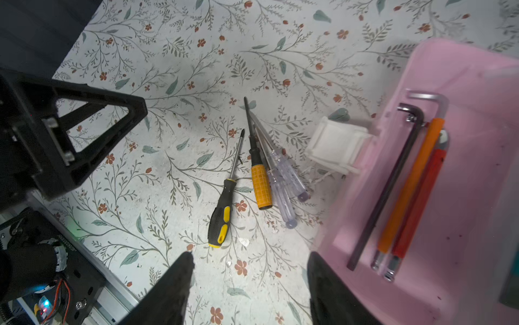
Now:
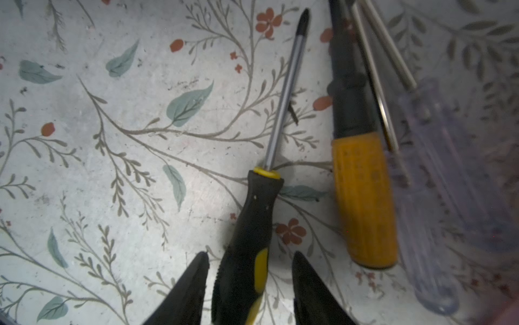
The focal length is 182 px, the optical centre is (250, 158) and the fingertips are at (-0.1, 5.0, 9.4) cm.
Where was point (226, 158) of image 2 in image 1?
[217, 178]
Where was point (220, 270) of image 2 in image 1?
[212, 216]
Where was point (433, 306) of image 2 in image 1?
[288, 225]
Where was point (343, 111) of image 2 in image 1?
[253, 158]
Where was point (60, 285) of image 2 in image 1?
[137, 243]
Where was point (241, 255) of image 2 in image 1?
[219, 208]
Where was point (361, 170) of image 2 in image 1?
[257, 175]
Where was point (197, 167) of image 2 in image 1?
[206, 182]
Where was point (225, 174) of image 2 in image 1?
[216, 184]
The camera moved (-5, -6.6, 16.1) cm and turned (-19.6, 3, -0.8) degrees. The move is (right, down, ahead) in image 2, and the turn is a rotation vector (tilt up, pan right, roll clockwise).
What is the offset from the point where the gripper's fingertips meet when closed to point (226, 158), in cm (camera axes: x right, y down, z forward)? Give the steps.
Match in image 1: (217, 178)
Lens distortion: small, but non-square pixels can throw off triangulation
Estimated depth ≈ 10.3 cm
Right of the camera = (x - centre x) * depth / focal length = (226 - 250) * 10.3 / 182 = -1.4 cm
Down from the camera = (y - centre y) * depth / focal length = (158 - 158) * 10.3 / 182 = 0.0 cm
Offset = (right, down, depth) - fingertips = (-1.4, 0.0, 10.3) - (-0.1, 5.0, 9.4) = (-1.3, -5.0, 0.9) cm
If I closed now, would that point be between the fingertips? no
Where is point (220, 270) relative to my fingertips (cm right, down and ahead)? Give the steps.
Match in image 1: (212, 216)
Lens distortion: small
Without the rotation = (212, 216) rotated by (19.6, -3, 0.8) degrees = (204, 152)
Shift in y = 152 - 270 = -118 px
Pixels from centre = 152 - 158 = -6 px
Depth = (focal length * move down - pixels from centre * move ahead) / shift = (182 * (-6.6) - (-6) * 16.1) / (-118) = (-1201.2 - (-96.6)) / (-118) = -1104.6 / (-118) = 9.4 cm
Right of the camera ≈ -1.5 cm
Down from the camera ≈ 5.4 cm
Offset = (right, down, depth) - fingertips = (-1.5, 5.4, 9.4) - (-0.1, 5.0, 9.4) = (-1.4, 0.4, 0.0) cm
If I closed now, would that point be between the fingertips? yes
